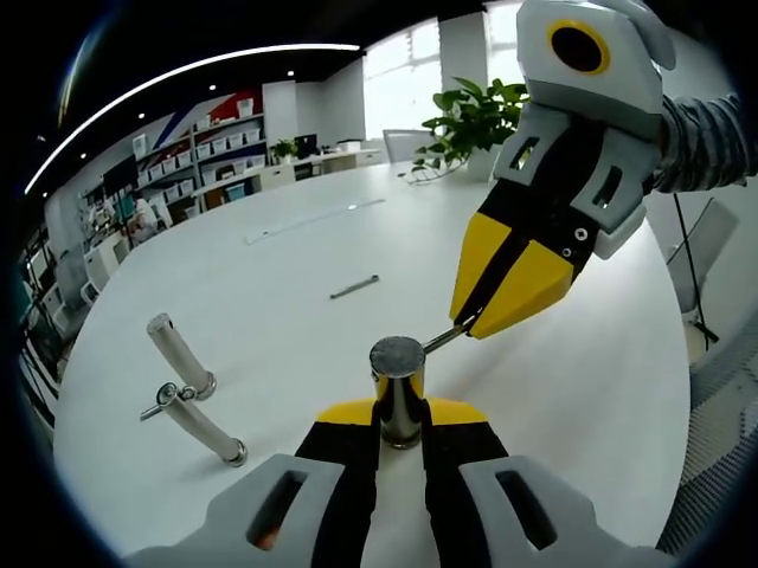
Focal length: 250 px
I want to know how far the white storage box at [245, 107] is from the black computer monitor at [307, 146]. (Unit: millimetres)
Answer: 2140 mm
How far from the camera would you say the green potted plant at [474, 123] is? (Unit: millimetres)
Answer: 582 mm
